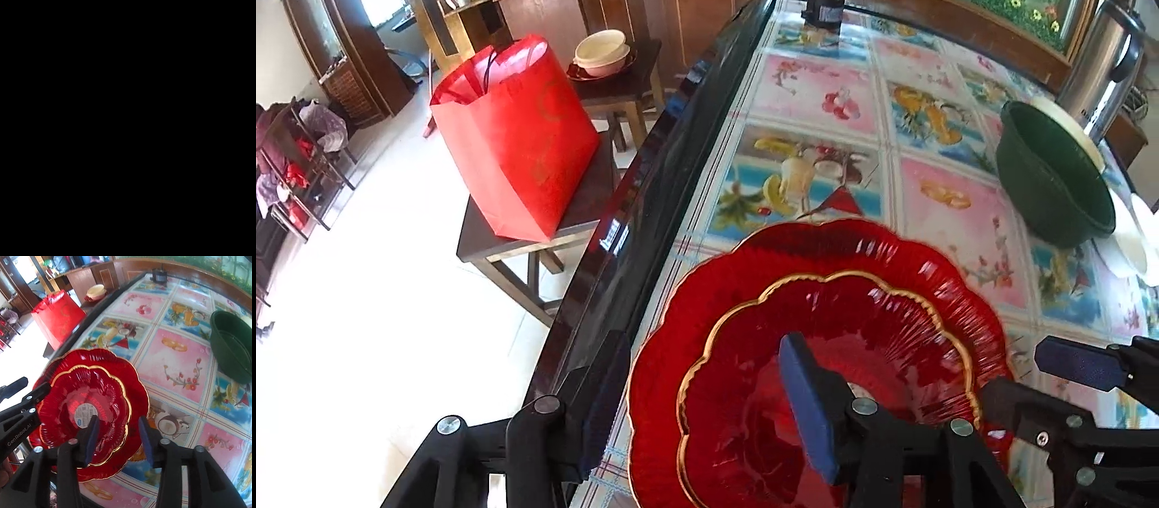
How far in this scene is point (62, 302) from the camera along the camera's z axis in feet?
1.27

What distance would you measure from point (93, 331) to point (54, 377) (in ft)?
0.47

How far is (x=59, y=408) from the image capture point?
0.19 metres

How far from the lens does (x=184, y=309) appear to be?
0.857ft

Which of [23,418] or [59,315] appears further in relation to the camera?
[59,315]

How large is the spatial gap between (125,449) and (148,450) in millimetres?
65

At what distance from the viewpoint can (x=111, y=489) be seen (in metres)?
0.13

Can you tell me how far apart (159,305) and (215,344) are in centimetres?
18.9

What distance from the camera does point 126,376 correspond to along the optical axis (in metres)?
0.16

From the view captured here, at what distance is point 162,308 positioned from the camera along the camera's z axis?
0.883 feet

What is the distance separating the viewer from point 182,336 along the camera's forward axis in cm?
22.4

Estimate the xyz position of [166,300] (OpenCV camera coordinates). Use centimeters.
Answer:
(12.3, -23.6, 28.2)

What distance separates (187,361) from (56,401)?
0.818 feet

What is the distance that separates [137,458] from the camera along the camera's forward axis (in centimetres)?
15.1

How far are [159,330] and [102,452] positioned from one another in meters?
0.25

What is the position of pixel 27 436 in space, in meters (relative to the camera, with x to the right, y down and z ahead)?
(-0.088, 0.048, 0.074)

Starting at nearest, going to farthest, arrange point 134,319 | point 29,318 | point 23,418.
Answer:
point 23,418 → point 134,319 → point 29,318

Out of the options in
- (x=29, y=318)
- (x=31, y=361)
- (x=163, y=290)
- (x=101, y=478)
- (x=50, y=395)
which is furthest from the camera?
(x=29, y=318)

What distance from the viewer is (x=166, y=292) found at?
307 mm

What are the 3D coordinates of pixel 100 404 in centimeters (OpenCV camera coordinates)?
(-4.1, 3.6, 18.8)

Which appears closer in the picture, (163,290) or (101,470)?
(101,470)

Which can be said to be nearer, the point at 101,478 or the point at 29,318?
the point at 101,478
